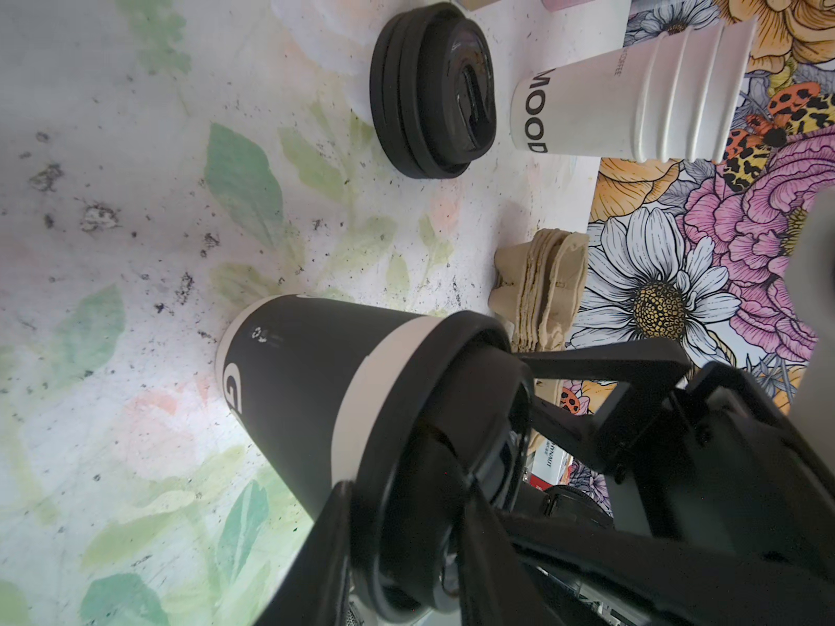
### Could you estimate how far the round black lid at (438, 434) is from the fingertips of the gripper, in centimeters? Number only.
2.3

